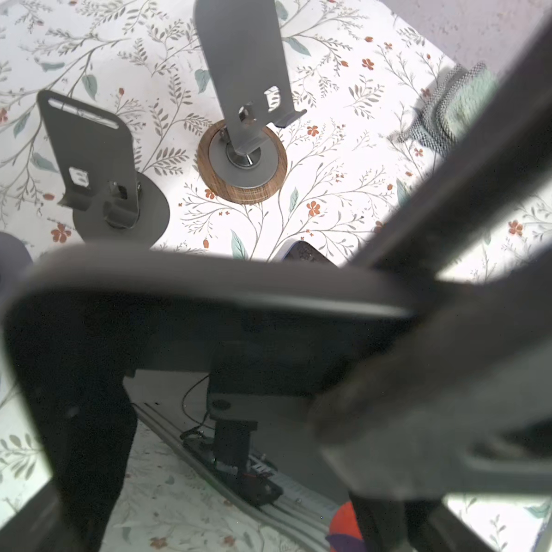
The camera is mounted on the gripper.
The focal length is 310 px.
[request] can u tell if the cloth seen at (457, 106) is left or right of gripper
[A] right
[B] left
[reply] A
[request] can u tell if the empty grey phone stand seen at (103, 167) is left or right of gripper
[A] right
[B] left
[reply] B
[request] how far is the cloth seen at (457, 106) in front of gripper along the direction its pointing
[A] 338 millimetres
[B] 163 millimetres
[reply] A
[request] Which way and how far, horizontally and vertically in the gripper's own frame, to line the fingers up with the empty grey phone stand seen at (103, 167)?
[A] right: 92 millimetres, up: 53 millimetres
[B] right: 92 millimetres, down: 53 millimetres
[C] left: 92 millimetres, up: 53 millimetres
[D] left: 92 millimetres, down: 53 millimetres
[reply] C
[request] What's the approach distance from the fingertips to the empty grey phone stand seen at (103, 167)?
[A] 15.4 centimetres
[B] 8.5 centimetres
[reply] A
